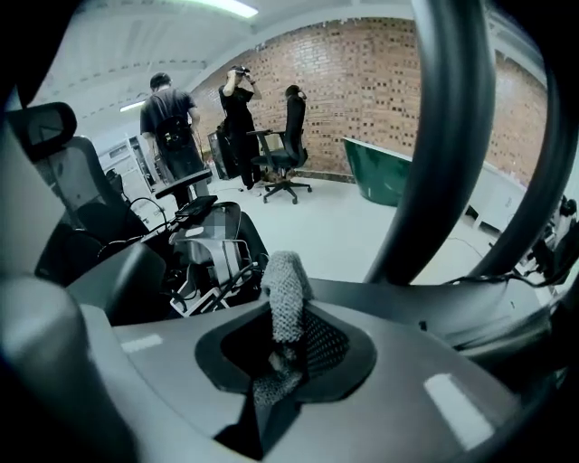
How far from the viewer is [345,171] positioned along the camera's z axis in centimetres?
194.9

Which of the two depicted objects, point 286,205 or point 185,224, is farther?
point 286,205

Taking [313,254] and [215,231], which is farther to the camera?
[313,254]

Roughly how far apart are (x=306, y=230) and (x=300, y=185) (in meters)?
0.82

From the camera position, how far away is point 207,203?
37.4 centimetres

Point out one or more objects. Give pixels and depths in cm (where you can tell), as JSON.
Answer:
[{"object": "office chair", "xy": [288, 146], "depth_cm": 121.9}, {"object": "grey knitted cloth", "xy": [286, 288], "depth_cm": 9.1}, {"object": "brick wall", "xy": [381, 91]}, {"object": "stand", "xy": [448, 136]}]

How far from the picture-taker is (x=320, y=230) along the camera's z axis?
121.9 centimetres

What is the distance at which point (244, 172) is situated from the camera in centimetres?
178.4

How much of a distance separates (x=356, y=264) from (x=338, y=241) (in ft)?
0.81

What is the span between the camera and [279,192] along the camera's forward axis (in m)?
1.91

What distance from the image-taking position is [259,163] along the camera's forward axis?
1409 millimetres

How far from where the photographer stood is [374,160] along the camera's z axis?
1132mm

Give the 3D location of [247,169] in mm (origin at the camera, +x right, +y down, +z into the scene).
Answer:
(-611, -876, 1768)

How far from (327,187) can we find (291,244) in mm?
1206

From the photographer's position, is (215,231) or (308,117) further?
(308,117)

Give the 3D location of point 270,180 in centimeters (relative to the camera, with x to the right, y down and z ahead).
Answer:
(-35.3, -86.7, 219.3)

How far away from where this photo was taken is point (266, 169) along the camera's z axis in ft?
7.06

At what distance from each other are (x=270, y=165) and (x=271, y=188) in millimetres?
635
